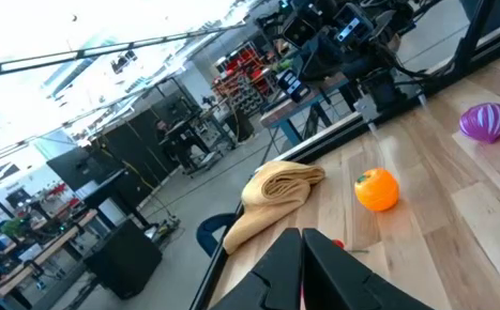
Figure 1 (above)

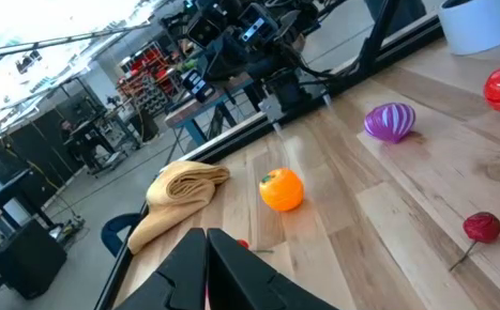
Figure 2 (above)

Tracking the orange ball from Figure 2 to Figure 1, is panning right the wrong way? no
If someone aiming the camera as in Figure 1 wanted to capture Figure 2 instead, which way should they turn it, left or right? right
